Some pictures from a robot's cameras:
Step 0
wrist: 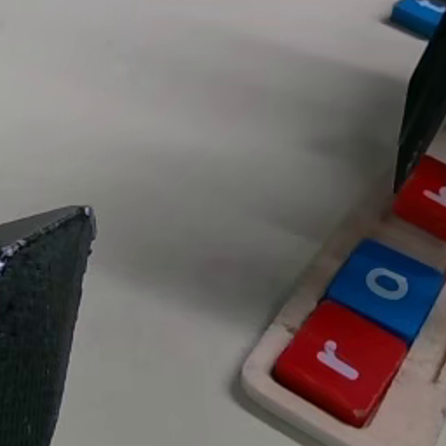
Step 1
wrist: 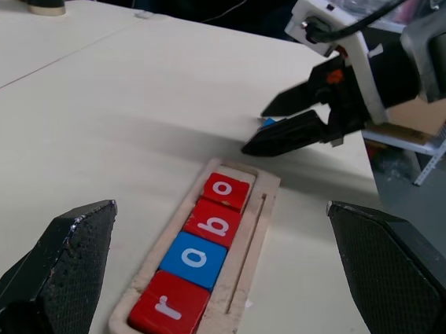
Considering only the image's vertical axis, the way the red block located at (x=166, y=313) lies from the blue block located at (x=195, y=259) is down.
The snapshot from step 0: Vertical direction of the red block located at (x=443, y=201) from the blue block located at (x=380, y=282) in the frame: up
